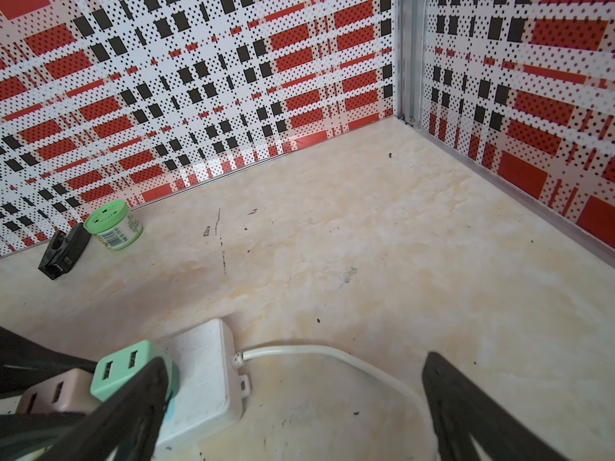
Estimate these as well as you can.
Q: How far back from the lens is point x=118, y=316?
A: 312 mm
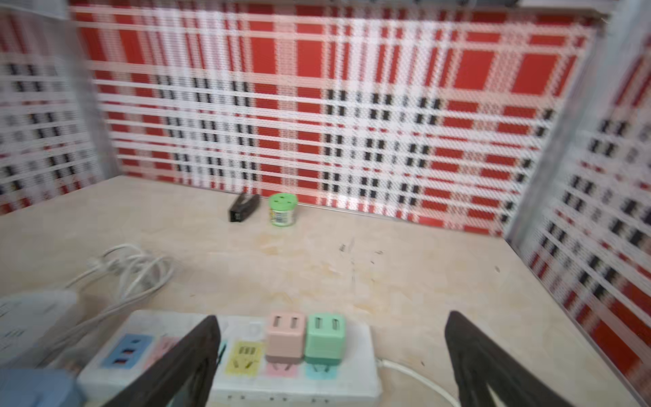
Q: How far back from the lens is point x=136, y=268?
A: 380 mm
